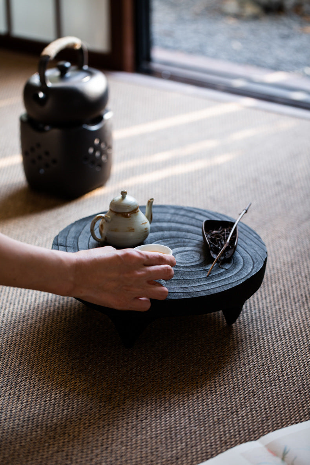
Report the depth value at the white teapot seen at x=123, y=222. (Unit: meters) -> 1.154 meters
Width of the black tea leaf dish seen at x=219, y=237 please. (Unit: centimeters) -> 5.8 centimeters
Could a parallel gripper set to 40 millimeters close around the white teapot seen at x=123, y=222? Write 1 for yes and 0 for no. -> 0
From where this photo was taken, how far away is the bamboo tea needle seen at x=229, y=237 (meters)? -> 1.170 meters
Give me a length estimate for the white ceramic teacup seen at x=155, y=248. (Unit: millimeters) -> 58 millimeters
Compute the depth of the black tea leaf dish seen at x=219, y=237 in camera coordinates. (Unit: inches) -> 46.8 inches
